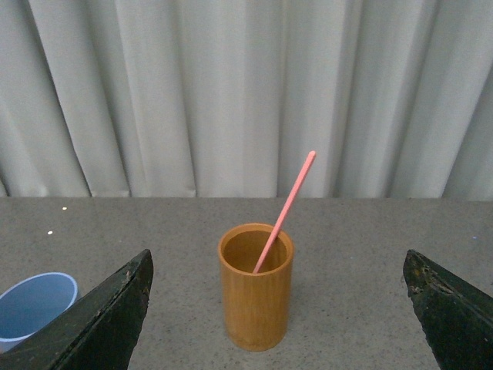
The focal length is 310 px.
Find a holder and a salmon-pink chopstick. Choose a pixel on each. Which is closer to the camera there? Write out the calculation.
Holder: pixel (256, 287), depth ≈ 30.0 cm
Salmon-pink chopstick: pixel (285, 212), depth ≈ 33.6 cm
Depths: 30.0 < 33.6
Answer: holder
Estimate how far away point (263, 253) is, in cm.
34.9
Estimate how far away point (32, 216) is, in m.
0.59
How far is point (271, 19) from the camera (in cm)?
47.4
